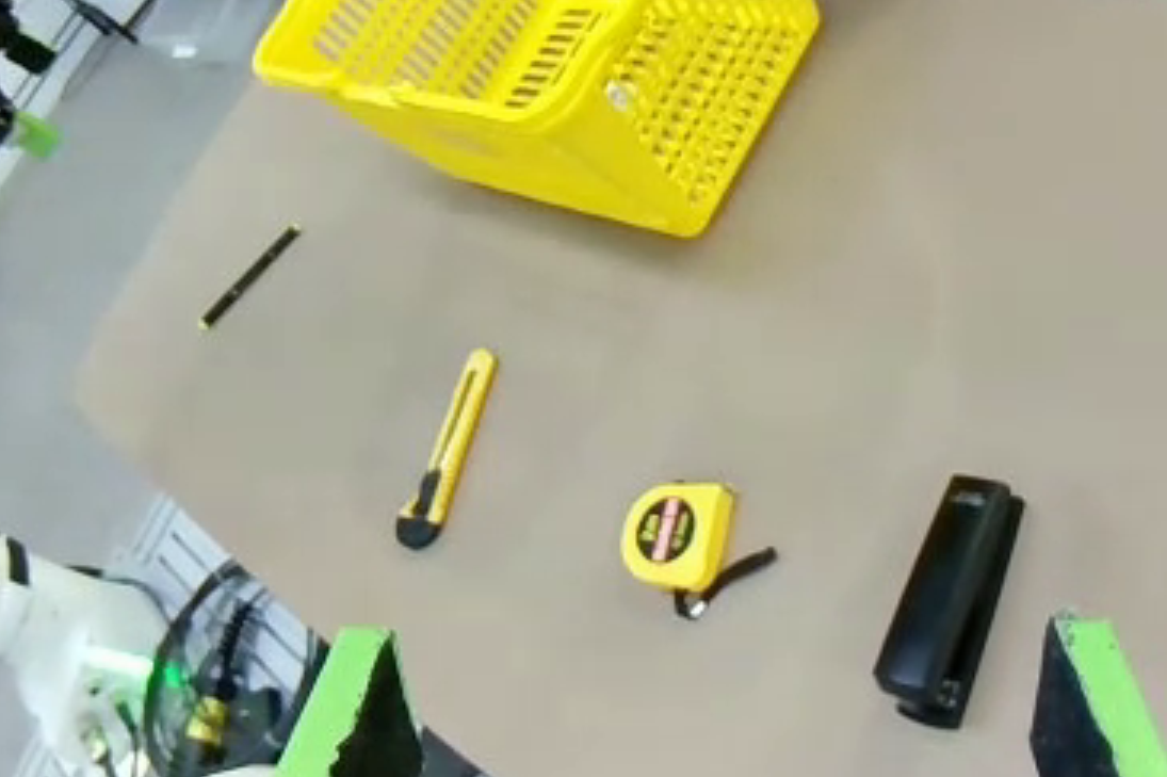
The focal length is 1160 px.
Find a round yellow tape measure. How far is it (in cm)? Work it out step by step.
Pixel: (679, 529)
Opposite edges: (651, 489), (722, 588)
Size in the image = √((722 - 651)² + (588 - 489)²) = 122 px
Physical size ≈ 7.0 cm
Depth = focal length · physical size / size in the image = 1160 · 7.0 / 122 = 66.6 cm
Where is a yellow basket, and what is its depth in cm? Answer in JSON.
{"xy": [564, 7], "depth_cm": 94.7}
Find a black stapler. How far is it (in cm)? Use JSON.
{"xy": [925, 666], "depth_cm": 49.8}
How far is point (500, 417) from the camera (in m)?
0.77
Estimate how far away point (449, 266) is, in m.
0.87
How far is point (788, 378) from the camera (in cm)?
67.2
